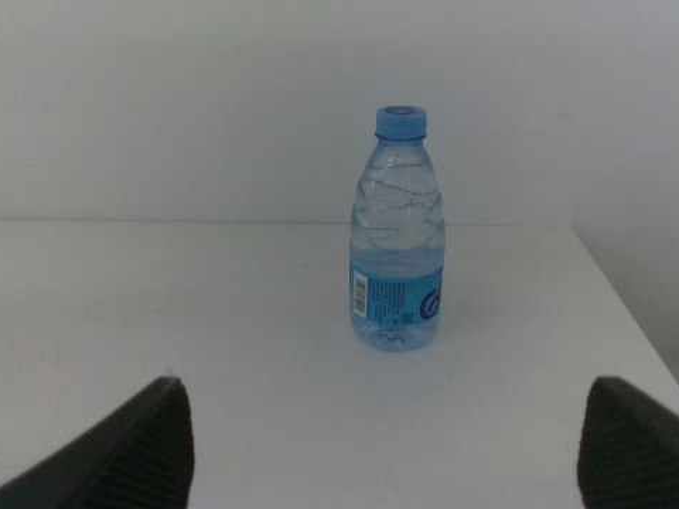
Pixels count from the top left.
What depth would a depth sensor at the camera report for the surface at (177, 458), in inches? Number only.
4.3

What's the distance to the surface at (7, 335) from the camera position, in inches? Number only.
17.8

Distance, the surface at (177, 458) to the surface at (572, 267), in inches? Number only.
20.4

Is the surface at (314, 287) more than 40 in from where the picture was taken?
no

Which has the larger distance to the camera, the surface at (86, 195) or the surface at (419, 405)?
surface at (86, 195)

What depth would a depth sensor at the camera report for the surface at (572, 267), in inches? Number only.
22.4

